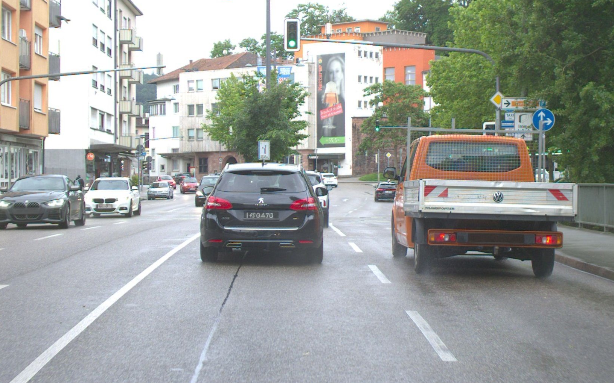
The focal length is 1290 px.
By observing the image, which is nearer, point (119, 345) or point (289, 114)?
point (119, 345)

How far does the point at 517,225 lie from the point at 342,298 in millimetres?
5340

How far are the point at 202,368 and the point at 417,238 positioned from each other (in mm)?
9796

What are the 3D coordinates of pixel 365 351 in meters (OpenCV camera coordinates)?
(0.45, 1.23, 9.94)

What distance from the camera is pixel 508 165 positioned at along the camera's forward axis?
59.0 ft

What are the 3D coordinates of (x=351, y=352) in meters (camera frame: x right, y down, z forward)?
(0.34, 1.22, 9.80)

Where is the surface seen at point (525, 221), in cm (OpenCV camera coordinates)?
(304, 41, 1796)

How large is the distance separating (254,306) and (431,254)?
496 cm

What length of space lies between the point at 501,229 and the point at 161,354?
23.9 ft

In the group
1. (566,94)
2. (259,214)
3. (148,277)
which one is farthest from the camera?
(566,94)

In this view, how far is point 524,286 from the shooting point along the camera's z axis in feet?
49.3

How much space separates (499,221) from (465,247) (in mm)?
726

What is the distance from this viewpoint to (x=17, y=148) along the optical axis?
2467 inches

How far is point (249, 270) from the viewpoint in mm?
16925

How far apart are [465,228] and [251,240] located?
123 inches

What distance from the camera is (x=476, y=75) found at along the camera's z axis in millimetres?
66164

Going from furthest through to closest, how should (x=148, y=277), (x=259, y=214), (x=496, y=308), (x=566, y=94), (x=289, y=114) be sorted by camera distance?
(x=289, y=114) > (x=566, y=94) > (x=259, y=214) > (x=148, y=277) > (x=496, y=308)

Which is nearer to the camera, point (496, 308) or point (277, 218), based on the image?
point (496, 308)

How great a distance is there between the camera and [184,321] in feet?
37.5

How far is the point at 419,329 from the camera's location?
36.8 feet

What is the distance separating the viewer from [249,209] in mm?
17070

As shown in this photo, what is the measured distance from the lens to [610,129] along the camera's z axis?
36.7 m

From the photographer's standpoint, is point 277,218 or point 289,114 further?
point 289,114
